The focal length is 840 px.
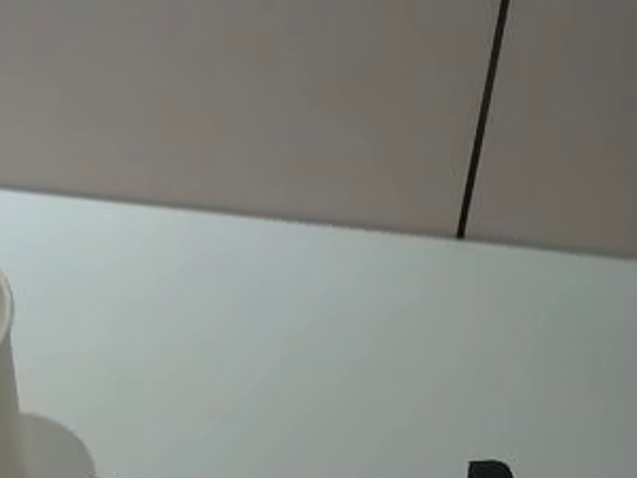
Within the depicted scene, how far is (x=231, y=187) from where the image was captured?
57.8cm

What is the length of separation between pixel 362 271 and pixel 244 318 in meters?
0.086

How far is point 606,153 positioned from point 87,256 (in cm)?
33.8

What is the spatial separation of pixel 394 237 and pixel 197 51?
180mm

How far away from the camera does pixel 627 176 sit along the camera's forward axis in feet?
1.765

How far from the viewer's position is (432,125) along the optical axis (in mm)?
535

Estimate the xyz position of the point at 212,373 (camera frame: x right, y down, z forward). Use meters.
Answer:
(-0.062, 0.078, 0.483)

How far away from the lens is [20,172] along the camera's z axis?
591 mm

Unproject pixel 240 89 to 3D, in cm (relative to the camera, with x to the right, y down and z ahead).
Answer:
(-5.1, -9.6, 53.7)

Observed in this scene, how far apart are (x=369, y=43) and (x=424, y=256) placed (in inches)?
5.71

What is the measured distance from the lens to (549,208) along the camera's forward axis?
0.557m

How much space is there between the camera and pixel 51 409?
457 millimetres

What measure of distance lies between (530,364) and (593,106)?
162 mm

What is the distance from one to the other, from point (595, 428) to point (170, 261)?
0.278 metres

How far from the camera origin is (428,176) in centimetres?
55.5

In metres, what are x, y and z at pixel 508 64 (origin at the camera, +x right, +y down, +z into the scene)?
(0.114, -0.105, 0.506)

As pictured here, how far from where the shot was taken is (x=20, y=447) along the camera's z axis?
36.0 cm

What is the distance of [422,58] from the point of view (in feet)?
1.679
